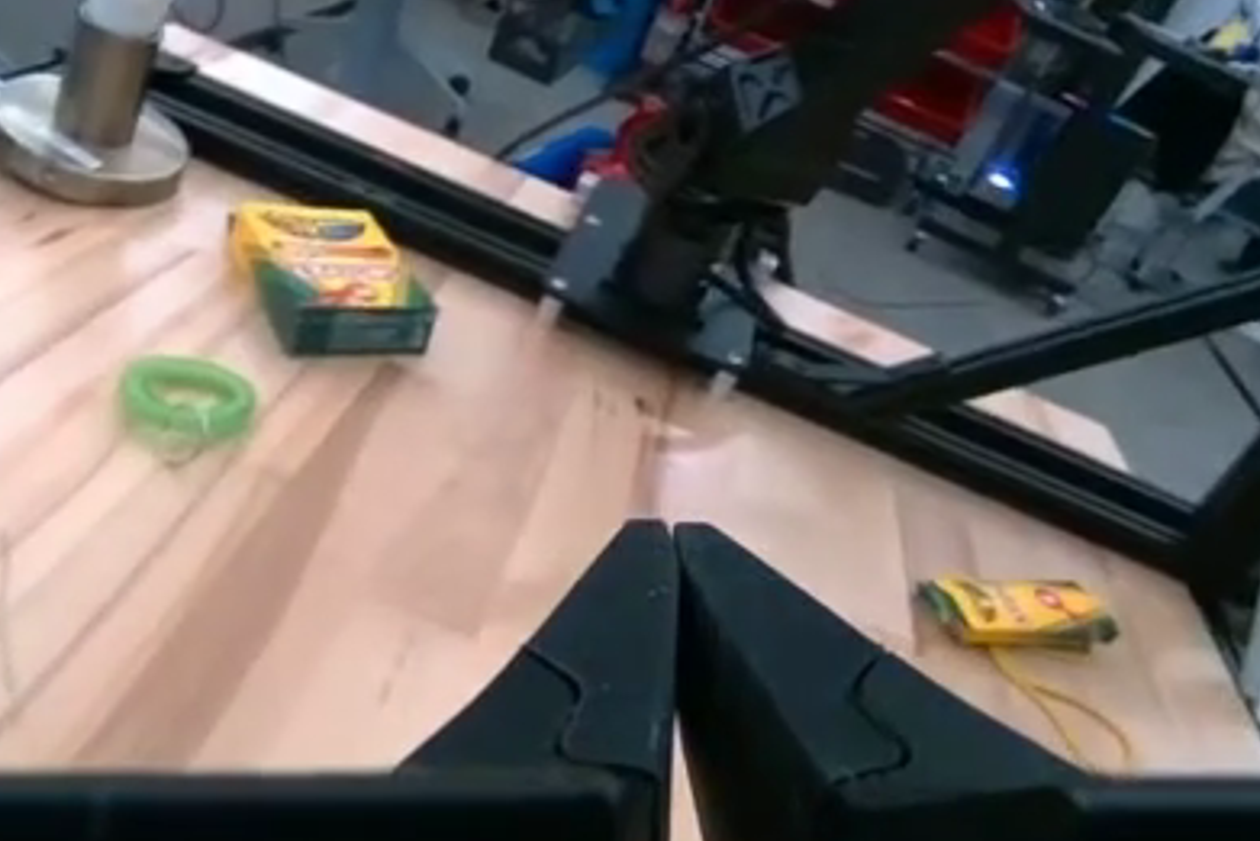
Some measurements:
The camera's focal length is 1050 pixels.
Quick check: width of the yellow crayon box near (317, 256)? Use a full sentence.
To grasp the yellow crayon box near (317, 256), the gripper must open about 0.08 metres.
